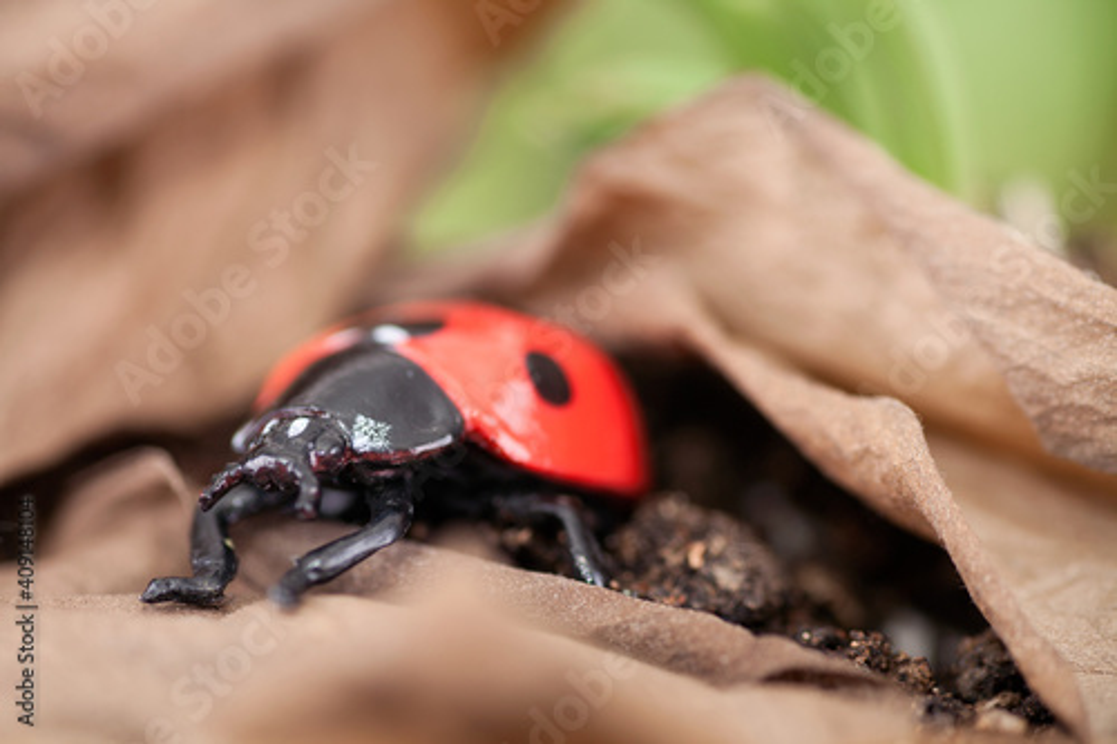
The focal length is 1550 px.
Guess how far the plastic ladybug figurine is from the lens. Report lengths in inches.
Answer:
4.9 inches
